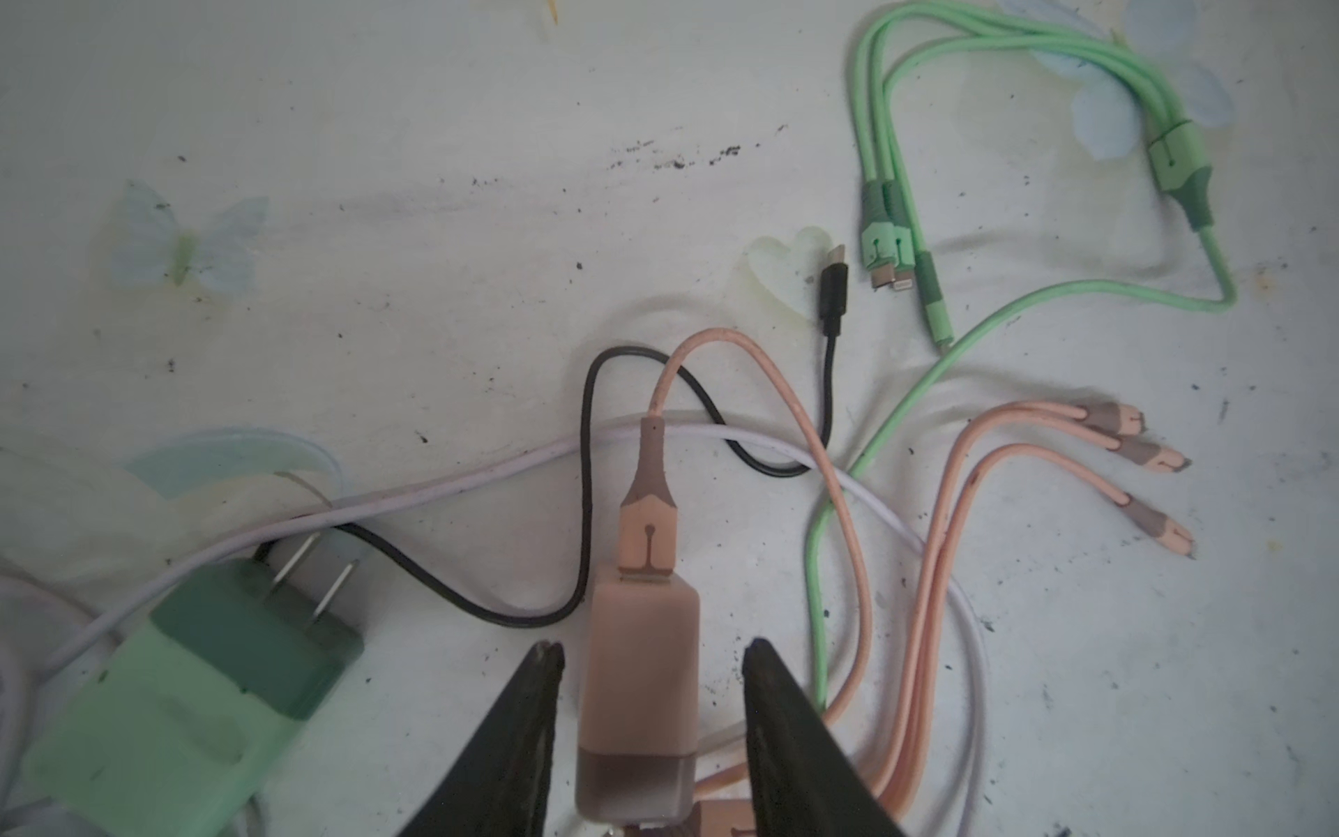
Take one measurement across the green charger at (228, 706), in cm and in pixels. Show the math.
Physical size ~ 4.0 cm
Endpoints: (138, 629), (281, 752)
Size in pixels = sqrt((281 - 138)**2 + (752 - 629)**2) = 189 px
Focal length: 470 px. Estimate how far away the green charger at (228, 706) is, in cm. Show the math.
Distance = focal length * physical size / size in pixels = 470 * 4.0 / 189 = 9.9 cm
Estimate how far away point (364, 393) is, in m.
0.144
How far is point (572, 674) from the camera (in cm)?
14.0
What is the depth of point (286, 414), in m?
0.140
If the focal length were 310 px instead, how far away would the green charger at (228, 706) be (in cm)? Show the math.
Distance = focal length * physical size / size in pixels = 310 * 4.0 / 189 = 6.6 cm
